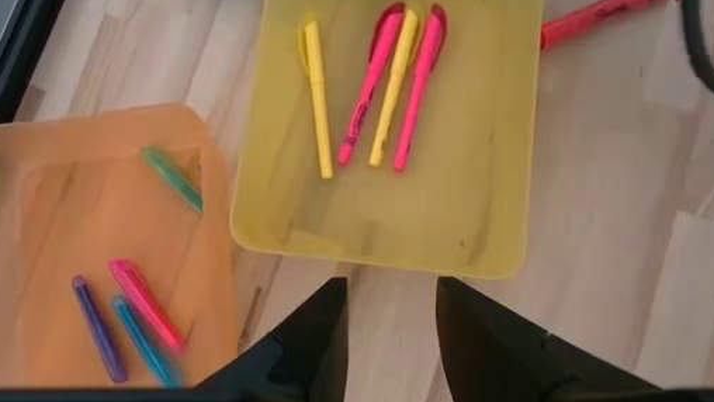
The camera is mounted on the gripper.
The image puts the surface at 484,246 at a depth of 34.7 centimeters.
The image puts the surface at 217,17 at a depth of 38.6 centimeters.
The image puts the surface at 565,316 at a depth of 33.6 centimeters.
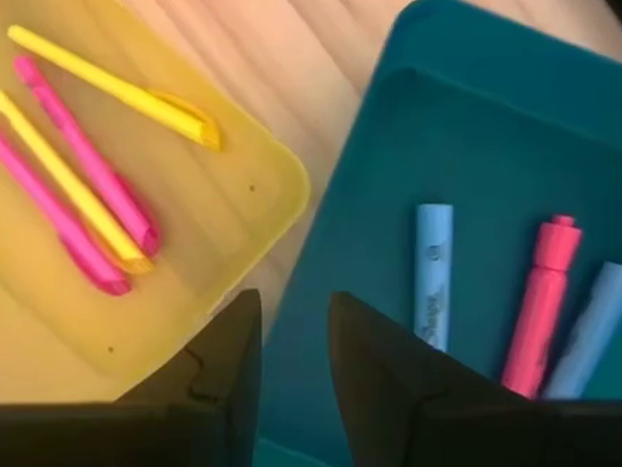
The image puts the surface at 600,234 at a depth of 27.3 centimeters.
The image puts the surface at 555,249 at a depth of 25.8 centimeters.
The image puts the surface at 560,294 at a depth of 26.2 centimeters.
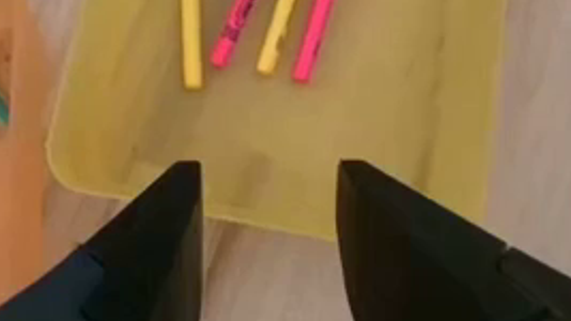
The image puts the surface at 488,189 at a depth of 36.8 centimeters.
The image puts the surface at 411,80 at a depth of 37.0 centimeters.
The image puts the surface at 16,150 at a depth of 34.7 centimeters.
